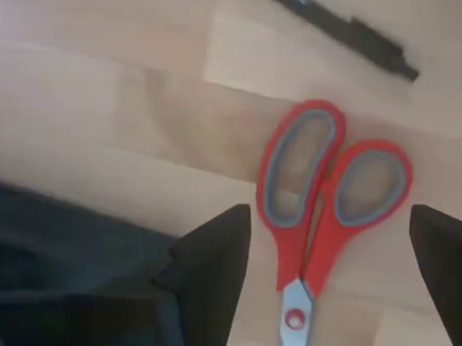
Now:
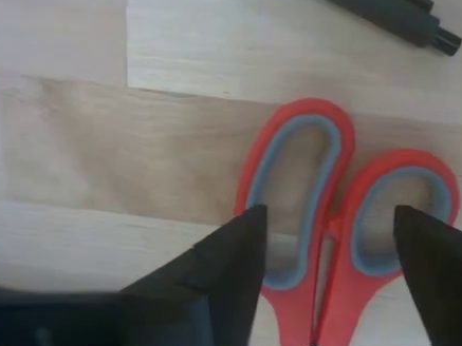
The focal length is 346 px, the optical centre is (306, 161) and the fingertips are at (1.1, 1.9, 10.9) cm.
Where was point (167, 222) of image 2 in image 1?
[209, 174]
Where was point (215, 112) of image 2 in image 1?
[254, 103]
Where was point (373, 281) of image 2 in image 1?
[348, 230]
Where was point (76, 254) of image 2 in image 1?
[146, 190]
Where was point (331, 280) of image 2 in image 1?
[319, 227]
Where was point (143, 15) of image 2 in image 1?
[222, 37]
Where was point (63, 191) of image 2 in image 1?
[148, 144]
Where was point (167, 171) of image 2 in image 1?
[218, 139]
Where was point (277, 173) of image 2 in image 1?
[290, 148]
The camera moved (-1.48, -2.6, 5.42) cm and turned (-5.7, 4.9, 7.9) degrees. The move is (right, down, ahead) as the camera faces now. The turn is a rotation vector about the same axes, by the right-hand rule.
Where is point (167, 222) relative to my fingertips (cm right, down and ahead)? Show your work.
Same point in image 1: (209, 174)
Lens distortion: small
Corrected for the turn = (209, 174) rotated by (5.7, -4.9, -7.9) degrees = (177, 155)
Parallax in y = 155 − 222 = -67 px
Pixels from centre = 155 − 161 = -6 px
Depth = (focal length × move down − pixels from centre × move ahead) ÷ parallax = (346 × (-2.6) − (-6) × 5.42) ÷ (-67) = (-899.6 − (-32.52)) ÷ (-67) = -867.08 ÷ (-67) = 12.9 cm
Right of the camera = (x − centre x) × depth ÷ focal length = (167 − 306) × 12.9 ÷ 346 = -5.2 cm
Down from the camera = (y − centre y) × depth ÷ focal length = (222 − 161) × 12.9 ÷ 346 = 2.3 cm
From the fingertips = (right, down, depth) − fingertips = (-5.2, 2.3, 12.9) − (1.1, 1.9, 10.9) = (-6.3, 0.4, 2.0) cm
Between the fingers? no
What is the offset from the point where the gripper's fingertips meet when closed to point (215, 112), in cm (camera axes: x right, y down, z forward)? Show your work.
Same point in image 1: (254, 103)
Lens distortion: small
Corrected for the turn = (254, 103) rotated by (5.7, -4.9, -7.9) degrees = (212, 76)
Parallax in y = 76 − 112 = -36 px
Pixels from centre = 76 − 161 = -85 px
Depth = (focal length × move down − pixels from centre × move ahead) ÷ parallax = (346 × (-2.6) − (-85) × 5.42) ÷ (-36) = (-899.6 − (-460.7)) ÷ (-36) = -438.9 ÷ (-36) = 12.2 cm
Right of the camera = (x − centre x) × depth ÷ focal length = (215 − 306) × 12.2 ÷ 346 = -3.2 cm
Down from the camera = (y − centre y) × depth ÷ focal length = (112 − 161) × 12.2 ÷ 346 = -1.7 cm
From the fingertips = (right, down, depth) − fingertips = (-3.2, -1.7, 12.2) − (1.1, 1.9, 10.9) = (-4.3, -3.6, 1.3) cm
Between the fingers? no
